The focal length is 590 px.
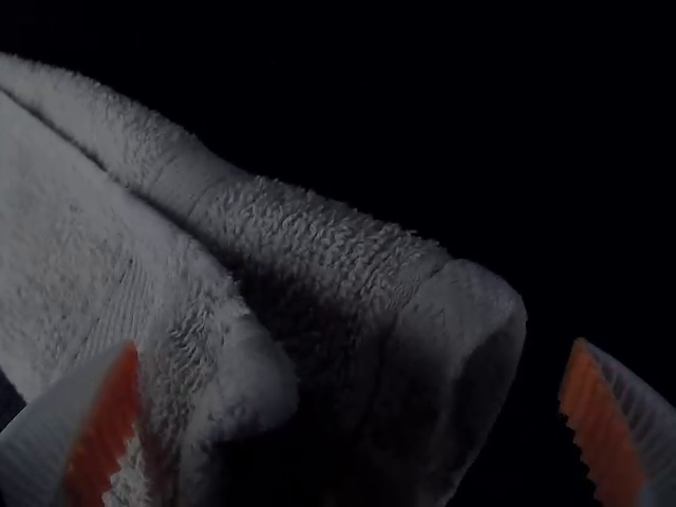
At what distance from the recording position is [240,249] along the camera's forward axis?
0.120 meters

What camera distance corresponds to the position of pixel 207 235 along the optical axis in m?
0.126

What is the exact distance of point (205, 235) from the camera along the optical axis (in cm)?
12.6
